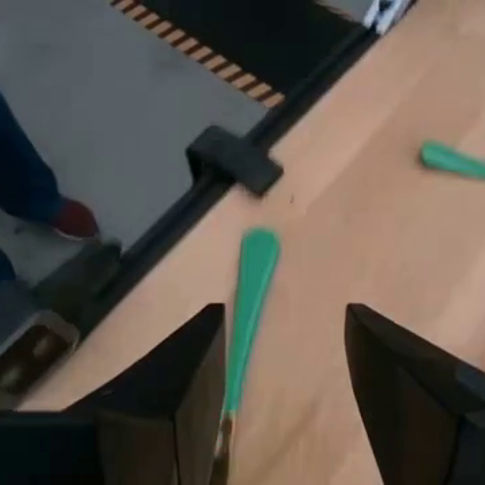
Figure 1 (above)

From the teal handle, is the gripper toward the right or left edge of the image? left
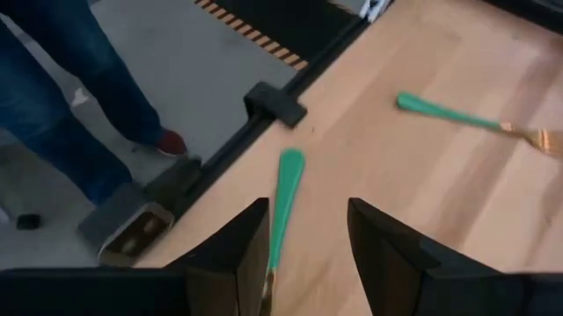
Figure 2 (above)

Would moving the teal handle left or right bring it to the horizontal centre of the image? left
